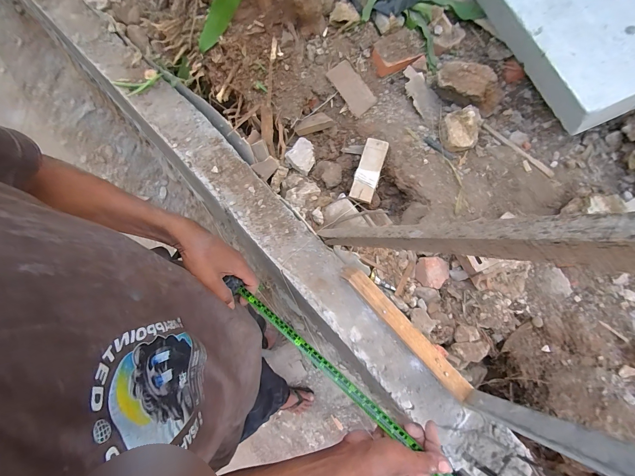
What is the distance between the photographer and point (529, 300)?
2.095ft

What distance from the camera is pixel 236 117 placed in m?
0.82

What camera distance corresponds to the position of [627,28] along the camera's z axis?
0.56 metres

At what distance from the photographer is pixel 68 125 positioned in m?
1.62

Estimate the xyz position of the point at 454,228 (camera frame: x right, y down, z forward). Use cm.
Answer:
(15.2, -1.0, 30.6)

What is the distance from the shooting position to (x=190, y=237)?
37.8cm

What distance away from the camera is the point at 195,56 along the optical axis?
2.471 ft

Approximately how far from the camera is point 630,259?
175 mm

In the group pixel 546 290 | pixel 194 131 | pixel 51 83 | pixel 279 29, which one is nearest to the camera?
pixel 546 290

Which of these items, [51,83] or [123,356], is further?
[51,83]

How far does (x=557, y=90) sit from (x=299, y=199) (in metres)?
0.68

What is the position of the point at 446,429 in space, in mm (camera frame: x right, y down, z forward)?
(271, 403, 580)

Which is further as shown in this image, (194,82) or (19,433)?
(194,82)

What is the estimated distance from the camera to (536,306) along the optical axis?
632 millimetres

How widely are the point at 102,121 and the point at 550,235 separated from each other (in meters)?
2.10

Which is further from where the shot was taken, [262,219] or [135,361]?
[262,219]

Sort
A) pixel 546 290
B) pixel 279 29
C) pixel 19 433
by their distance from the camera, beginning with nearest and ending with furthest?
pixel 19 433, pixel 546 290, pixel 279 29

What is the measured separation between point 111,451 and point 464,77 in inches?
35.31

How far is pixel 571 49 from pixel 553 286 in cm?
52.0

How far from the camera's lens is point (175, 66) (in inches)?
34.12

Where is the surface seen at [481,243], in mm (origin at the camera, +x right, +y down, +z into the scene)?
(160, 6, 269)

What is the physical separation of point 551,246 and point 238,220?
64.3cm

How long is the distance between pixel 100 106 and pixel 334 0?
1.54 meters
